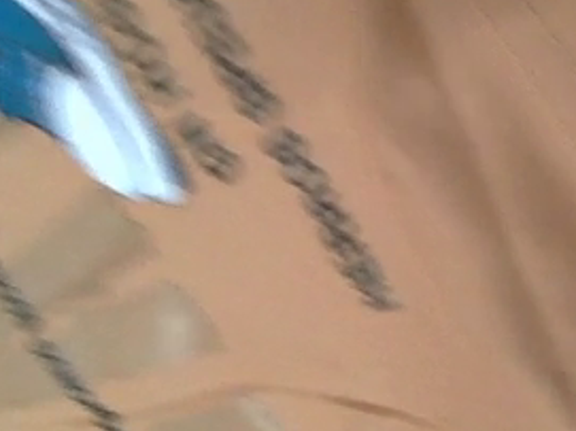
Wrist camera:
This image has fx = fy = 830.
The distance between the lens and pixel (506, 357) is 0.15 m.
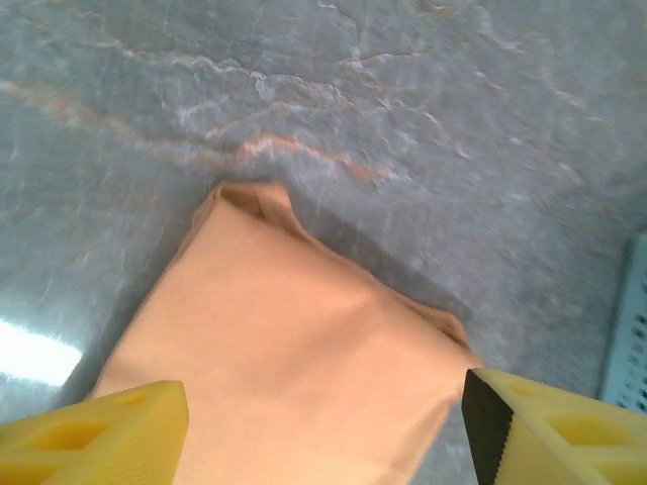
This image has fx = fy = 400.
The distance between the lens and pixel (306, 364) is 0.20 m.
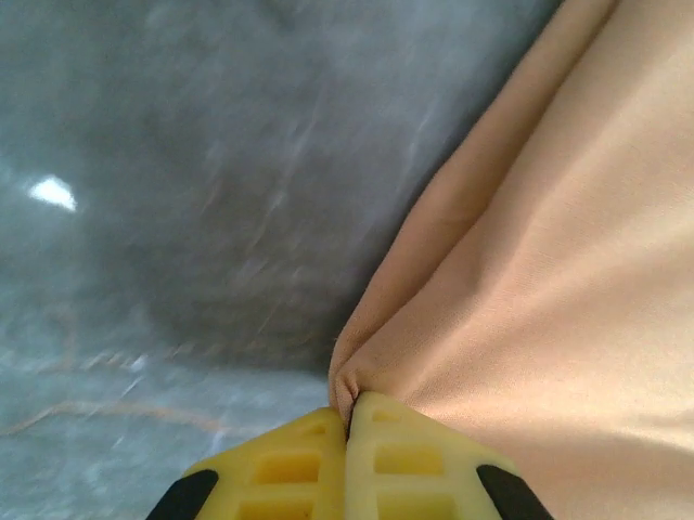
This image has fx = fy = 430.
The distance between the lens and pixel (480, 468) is 0.06 m.
